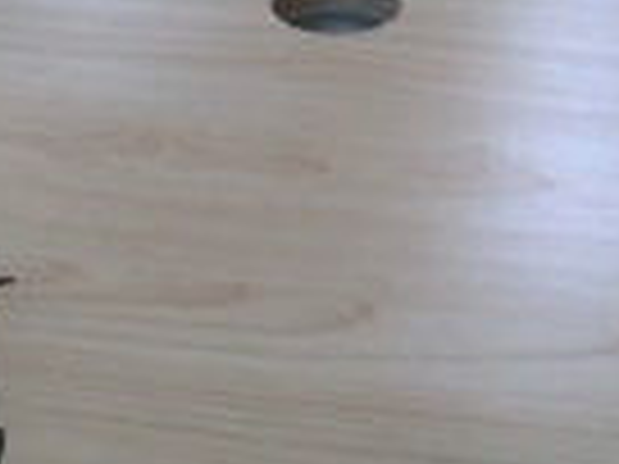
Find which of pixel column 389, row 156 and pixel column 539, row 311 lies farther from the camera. Pixel column 389, row 156.
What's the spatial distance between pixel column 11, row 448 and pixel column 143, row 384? 3.4 centimetres.
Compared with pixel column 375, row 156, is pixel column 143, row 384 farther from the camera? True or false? False.
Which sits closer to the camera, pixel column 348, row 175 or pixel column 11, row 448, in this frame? Pixel column 11, row 448.
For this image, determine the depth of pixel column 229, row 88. 33.7 centimetres.
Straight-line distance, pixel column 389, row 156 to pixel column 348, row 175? 1.6 centimetres.
